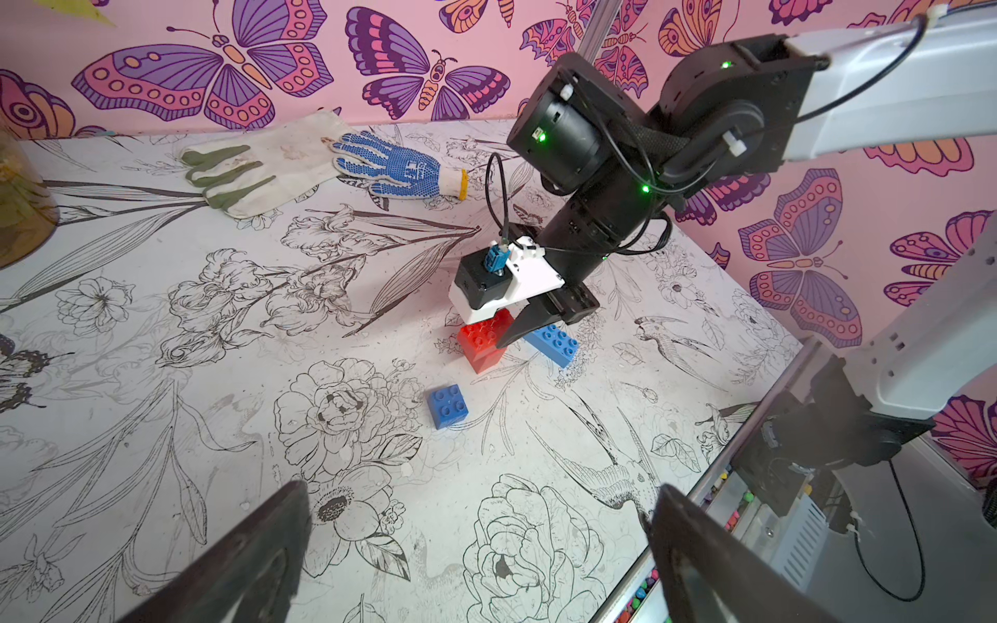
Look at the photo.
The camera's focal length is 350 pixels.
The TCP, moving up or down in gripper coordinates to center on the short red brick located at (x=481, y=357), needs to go 13.0 cm down.
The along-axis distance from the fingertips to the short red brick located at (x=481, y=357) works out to 25.2 cm.
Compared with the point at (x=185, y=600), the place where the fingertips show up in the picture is higher.
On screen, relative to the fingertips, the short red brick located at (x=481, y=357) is higher.
